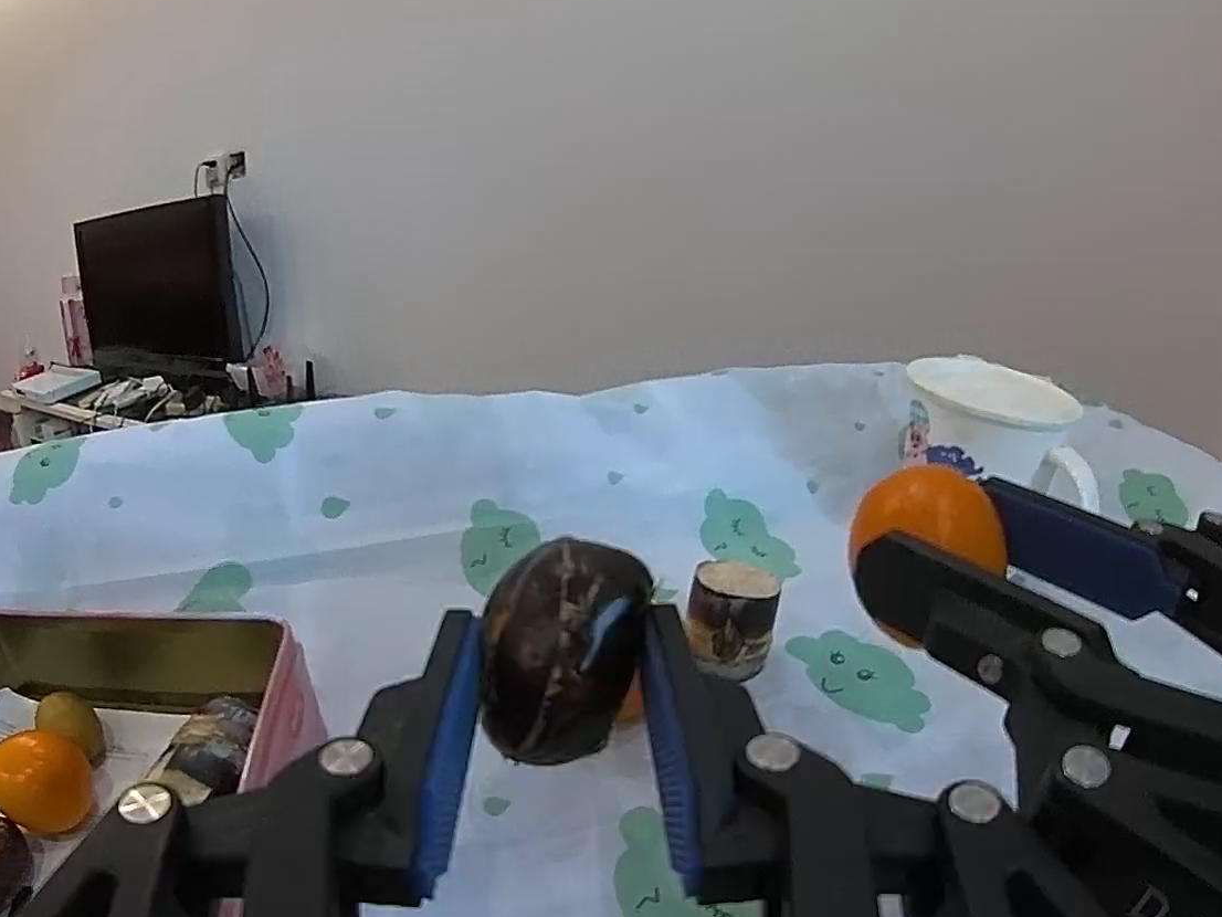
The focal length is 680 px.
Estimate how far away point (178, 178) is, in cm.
161.4
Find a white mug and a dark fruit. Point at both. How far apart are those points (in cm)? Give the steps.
White mug: pixel (981, 421), depth ~ 26.0 cm
Dark fruit: pixel (565, 620), depth ~ 10.8 cm
Gap across the image ~ 19.2 cm
Depth gap = 26.0 - 10.8 = 15.2 cm
Straight-line distance = sqrt(gap across the image**2 + depth gap**2) = sqrt(19.2**2 + 15.2**2) = 24.5 cm
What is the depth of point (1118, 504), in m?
0.302
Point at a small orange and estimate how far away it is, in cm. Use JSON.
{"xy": [939, 505], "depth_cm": 12.3}
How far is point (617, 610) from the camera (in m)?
0.111
